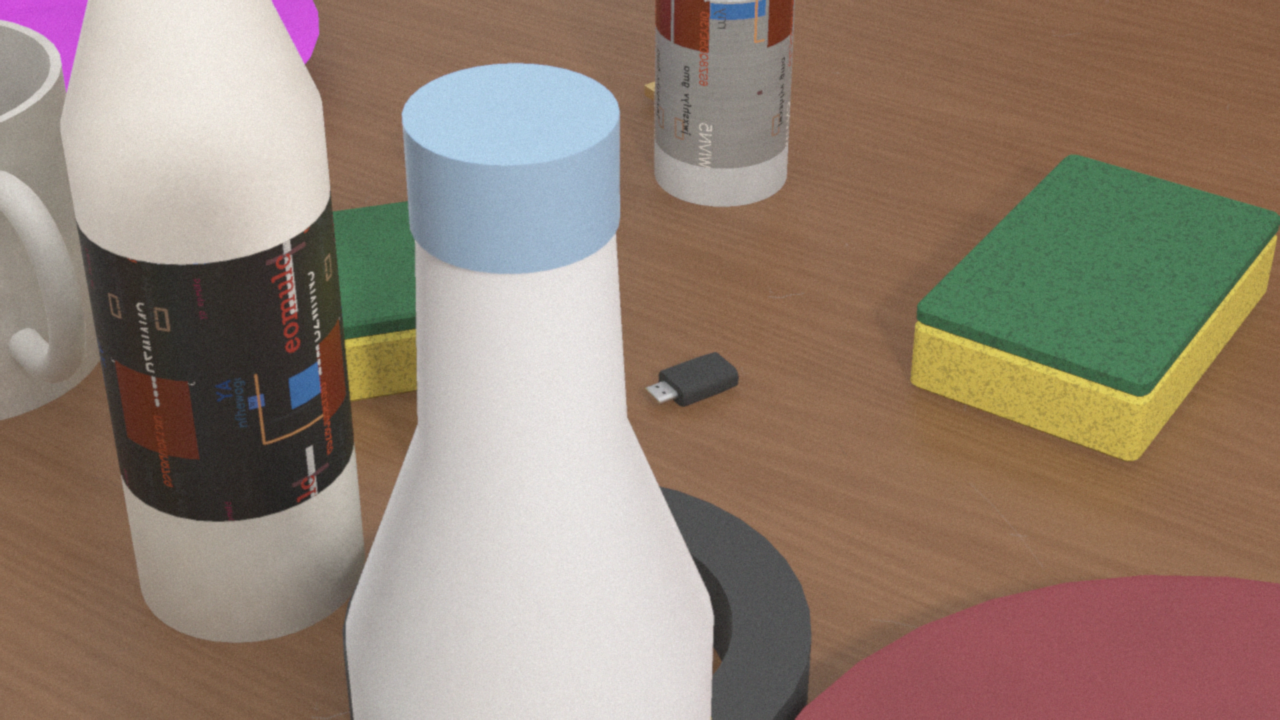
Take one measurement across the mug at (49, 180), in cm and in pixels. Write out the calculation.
Real size ≈ 10.6 cm
Endpoints: (49, 401), (50, 42)
Size in the image = √((50 - 49)² + (401 - 42)²) = 359 px
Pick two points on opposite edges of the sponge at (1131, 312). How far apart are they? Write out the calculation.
Real size ≈ 8.3 cm
Endpoints: (968, 254), (1224, 345)
Size in the image = √((1224 - 968)² + (345 - 254)²) = 272 px
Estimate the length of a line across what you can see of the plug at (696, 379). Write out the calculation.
Real size ≈ 2.8 cm
Endpoints: (649, 397), (733, 366)
Size in the image = √((733 - 649)² + (397 - 366)²) = 90 px
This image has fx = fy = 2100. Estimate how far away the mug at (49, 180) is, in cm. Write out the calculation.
Depth = focal length × real size / size in the image = 2100 × 10.6 / 359 = 62.0 cm
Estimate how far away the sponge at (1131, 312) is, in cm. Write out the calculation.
Depth = focal length × real size / size in the image = 2100 × 8.3 / 272 = 64.1 cm
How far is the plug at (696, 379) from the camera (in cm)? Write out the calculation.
Depth = focal length × real size / size in the image = 2100 × 2.8 / 90 = 65.3 cm
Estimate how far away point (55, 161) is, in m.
0.602
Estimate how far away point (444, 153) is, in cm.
28.0
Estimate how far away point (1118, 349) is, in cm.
60.0
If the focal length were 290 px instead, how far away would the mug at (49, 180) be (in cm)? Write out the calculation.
Depth = focal length × real size / size in the image = 290 × 10.6 / 359 = 8.6 cm
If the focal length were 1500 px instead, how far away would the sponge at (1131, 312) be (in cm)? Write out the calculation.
Depth = focal length × real size / size in the image = 1500 × 8.3 / 272 = 45.8 cm
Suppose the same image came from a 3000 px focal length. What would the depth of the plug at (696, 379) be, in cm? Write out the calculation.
Depth = focal length × real size / size in the image = 3000 × 2.8 / 90 = 93.3 cm
